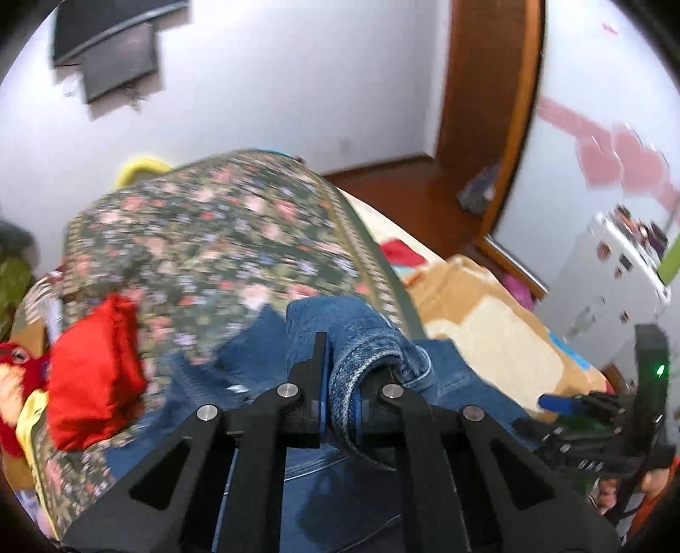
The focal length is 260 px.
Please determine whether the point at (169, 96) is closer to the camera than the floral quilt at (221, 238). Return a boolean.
false
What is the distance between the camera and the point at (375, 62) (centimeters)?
124.0 centimeters
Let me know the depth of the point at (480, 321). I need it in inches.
12.9 inches
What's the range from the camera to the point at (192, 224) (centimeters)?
47.9 centimeters
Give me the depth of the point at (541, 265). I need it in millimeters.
937 millimeters
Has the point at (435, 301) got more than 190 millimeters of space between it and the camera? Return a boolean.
true
